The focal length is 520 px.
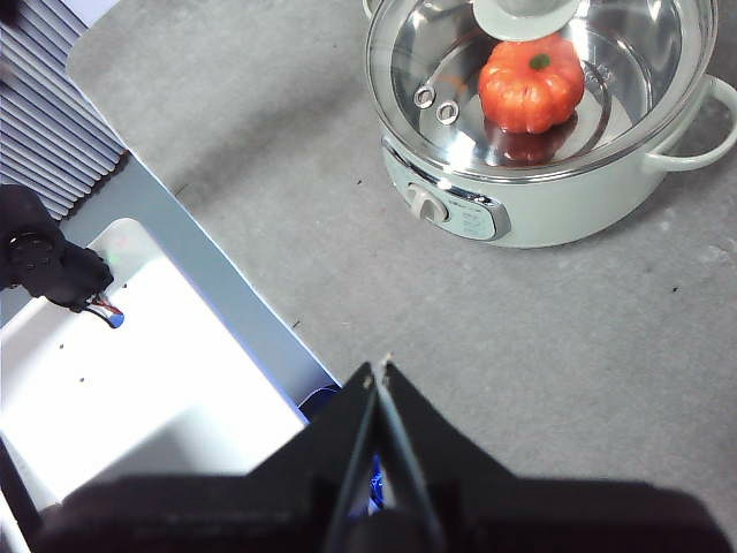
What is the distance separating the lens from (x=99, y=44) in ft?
2.301

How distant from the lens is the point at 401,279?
48.3cm

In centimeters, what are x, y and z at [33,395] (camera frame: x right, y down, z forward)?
(-38.1, 13.4, 57.8)

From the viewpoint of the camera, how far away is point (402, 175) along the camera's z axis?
407 mm

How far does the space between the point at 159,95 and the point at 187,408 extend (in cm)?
38.0

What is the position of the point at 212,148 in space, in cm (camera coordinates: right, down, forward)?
(-18.8, -14.4, 59.2)

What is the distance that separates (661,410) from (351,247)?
29.5 centimetres

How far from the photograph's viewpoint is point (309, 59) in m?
0.598

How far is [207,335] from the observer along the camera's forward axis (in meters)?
0.573

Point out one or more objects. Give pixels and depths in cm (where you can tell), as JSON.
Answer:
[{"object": "pot", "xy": [553, 212], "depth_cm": 37.0}, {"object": "tabletop", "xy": [347, 151], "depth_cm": 54.4}, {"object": "glass lid", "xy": [645, 52]}, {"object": "pumpkin", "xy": [530, 86], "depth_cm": 39.5}]

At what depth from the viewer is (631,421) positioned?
0.396 m

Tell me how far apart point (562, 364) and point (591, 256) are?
0.097 m

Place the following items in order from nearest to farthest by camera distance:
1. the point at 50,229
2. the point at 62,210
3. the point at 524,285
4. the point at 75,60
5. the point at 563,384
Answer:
the point at 563,384 → the point at 524,285 → the point at 50,229 → the point at 75,60 → the point at 62,210

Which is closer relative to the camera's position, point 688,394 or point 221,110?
point 688,394

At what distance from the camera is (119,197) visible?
1.634 m

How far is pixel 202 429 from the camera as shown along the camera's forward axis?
52.6cm

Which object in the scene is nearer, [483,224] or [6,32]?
[483,224]

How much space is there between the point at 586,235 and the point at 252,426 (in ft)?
1.198
